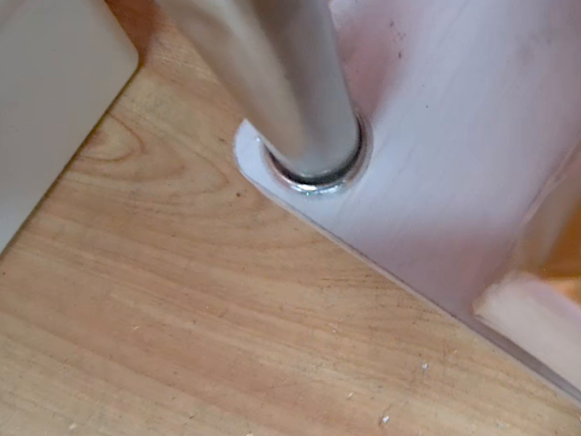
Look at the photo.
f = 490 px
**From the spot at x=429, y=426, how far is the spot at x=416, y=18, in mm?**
139 mm

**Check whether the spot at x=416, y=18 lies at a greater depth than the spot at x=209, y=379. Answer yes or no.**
no

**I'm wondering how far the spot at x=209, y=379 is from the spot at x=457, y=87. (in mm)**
139 mm

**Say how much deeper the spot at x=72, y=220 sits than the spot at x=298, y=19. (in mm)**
147 mm

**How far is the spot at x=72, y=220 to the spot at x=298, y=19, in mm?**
171 mm

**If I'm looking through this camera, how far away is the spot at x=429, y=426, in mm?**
181 mm

